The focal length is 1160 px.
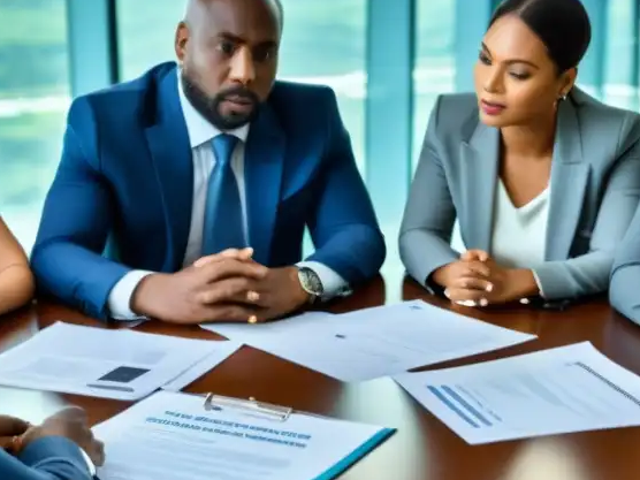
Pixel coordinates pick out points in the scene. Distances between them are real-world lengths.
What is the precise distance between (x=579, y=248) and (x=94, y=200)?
1.11 m

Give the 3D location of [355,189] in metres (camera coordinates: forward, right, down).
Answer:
(2.83, 0.09, -0.12)

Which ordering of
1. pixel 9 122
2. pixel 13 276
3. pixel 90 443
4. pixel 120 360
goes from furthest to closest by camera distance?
1. pixel 9 122
2. pixel 13 276
3. pixel 120 360
4. pixel 90 443

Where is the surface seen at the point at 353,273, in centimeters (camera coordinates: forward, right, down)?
(256, 8, 7)

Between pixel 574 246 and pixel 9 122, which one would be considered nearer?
pixel 574 246

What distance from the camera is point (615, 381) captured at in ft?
6.27

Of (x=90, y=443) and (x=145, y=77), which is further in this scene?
(x=145, y=77)

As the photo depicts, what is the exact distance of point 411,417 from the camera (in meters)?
1.73

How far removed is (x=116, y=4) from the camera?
353 centimetres

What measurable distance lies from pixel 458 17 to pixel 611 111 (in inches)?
68.7

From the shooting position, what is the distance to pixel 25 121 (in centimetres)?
348

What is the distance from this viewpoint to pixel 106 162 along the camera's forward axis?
2618 mm

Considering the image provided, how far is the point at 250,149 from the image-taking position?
107 inches

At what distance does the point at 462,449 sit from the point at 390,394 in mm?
242

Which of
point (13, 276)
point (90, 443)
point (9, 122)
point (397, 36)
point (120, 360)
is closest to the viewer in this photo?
point (90, 443)

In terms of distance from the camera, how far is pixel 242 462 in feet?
5.02

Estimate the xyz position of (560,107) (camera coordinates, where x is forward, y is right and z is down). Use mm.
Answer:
(2754, 570, -314)

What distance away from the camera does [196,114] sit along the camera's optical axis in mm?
2705

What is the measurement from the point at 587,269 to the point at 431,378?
72 centimetres

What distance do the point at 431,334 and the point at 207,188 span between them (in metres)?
0.77

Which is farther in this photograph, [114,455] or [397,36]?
[397,36]

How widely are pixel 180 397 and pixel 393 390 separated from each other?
0.34 metres

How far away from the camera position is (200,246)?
8.96 ft
